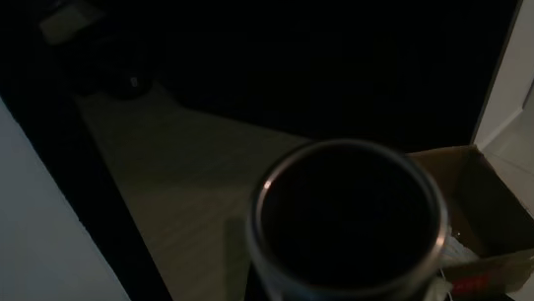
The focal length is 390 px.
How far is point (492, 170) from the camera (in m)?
0.839
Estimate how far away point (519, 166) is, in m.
1.052
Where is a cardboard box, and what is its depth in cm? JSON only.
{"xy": [473, 179], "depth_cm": 89.7}
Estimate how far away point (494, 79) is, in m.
0.816
